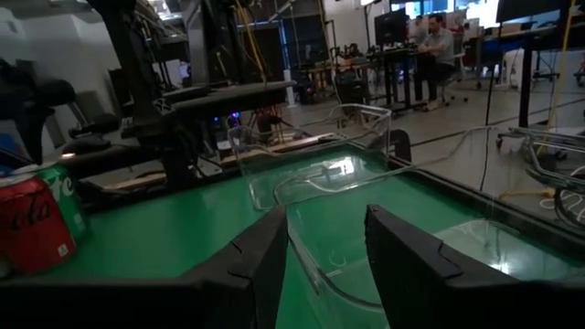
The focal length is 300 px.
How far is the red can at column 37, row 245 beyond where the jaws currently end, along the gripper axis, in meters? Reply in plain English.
In the pointing direction, the distance still to close between the jaws and the red can at column 37, row 245 is 0.217 m.
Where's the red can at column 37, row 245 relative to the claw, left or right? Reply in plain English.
Measured against the claw, the red can at column 37, row 245 lies left.
